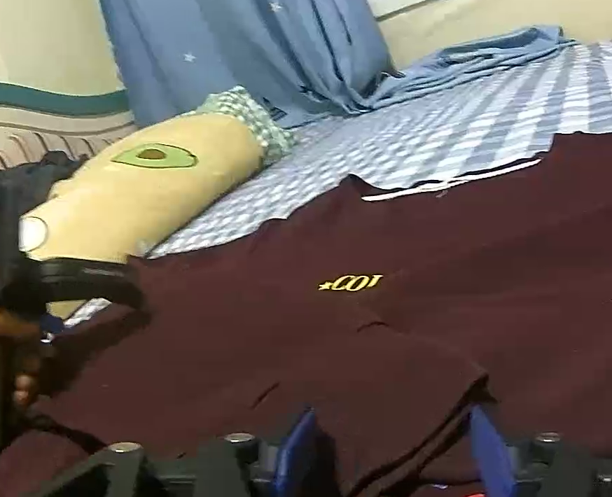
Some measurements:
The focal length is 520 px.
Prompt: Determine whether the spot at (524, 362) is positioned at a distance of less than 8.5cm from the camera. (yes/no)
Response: no

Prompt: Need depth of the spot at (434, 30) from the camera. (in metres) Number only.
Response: 1.349

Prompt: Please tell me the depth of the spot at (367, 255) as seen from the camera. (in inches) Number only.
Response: 14.1

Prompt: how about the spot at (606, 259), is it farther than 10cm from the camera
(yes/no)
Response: yes

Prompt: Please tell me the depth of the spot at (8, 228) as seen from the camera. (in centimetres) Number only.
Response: 33.4

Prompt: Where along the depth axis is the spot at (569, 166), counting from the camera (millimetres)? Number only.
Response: 350

